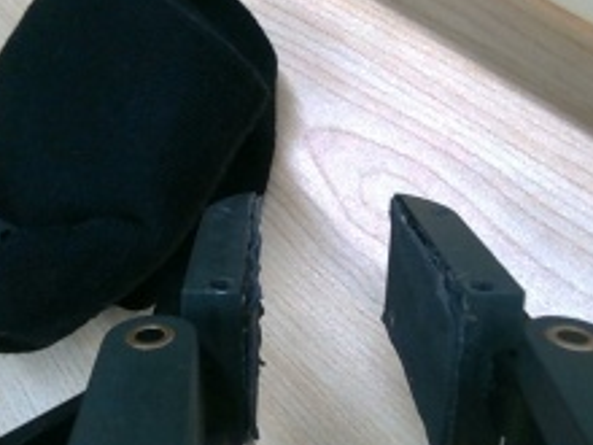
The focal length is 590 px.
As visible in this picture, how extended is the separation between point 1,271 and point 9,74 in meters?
0.045

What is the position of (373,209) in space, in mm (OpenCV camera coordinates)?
(19, -3, 144)

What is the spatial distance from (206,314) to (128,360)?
0.034 feet

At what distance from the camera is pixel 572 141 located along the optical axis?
0.456 feet

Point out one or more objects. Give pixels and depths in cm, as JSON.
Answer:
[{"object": "desk", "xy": [540, 165], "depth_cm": 13.9}]

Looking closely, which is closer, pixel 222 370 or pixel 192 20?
pixel 222 370

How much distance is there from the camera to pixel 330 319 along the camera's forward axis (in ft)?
0.453

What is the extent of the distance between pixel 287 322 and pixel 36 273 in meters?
0.057

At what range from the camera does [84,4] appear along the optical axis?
117mm

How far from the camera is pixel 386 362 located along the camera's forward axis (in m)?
0.132

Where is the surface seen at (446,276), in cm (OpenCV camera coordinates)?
(1.8, 0.7, 7.3)

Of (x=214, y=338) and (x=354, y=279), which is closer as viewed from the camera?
(x=214, y=338)

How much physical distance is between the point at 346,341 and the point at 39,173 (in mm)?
77

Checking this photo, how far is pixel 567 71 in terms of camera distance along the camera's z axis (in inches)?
5.69

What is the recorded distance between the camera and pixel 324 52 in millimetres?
161

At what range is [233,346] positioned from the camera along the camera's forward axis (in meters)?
0.069

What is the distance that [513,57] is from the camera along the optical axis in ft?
0.487

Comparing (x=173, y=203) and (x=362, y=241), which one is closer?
(x=173, y=203)
